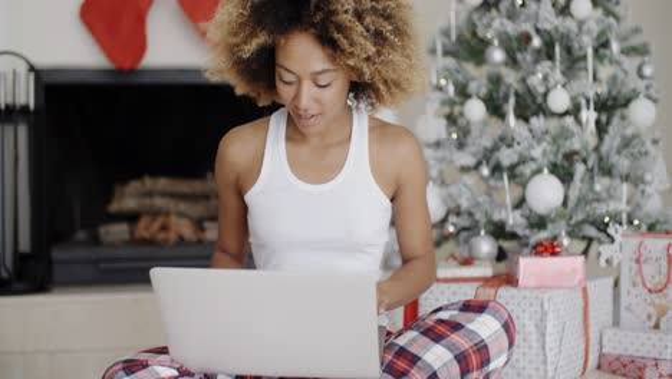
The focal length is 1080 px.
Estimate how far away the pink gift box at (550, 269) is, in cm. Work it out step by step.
Edge pixels: (514, 271), (585, 270)
Actual size ~ 15.5 cm
Size in pixels = sqrt((585 - 514)**2 + (271 - 270)**2) = 71 px
Depth = focal length * actual size / size in pixels = 1080 * 15.5 / 71 = 235.8 cm
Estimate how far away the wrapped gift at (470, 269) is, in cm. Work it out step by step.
Edge pixels: (437, 268), (494, 268)
Actual size ~ 12.9 cm
Size in pixels = 494 - 437 = 57 px
Depth = focal length * actual size / size in pixels = 1080 * 12.9 / 57 = 244.4 cm
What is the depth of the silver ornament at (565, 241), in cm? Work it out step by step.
Edge pixels: (560, 230), (568, 248)
Actual size ~ 4.6 cm
Size in pixels = sqrt((568 - 560)**2 + (248 - 230)**2) = 20 px
Depth = focal length * actual size / size in pixels = 1080 * 4.6 / 20 = 248.4 cm
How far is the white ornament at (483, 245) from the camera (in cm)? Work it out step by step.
Edge pixels: (482, 229), (482, 260)
Actual size ~ 7.8 cm
Size in pixels = 260 - 229 = 31 px
Depth = focal length * actual size / size in pixels = 1080 * 7.8 / 31 = 271.7 cm
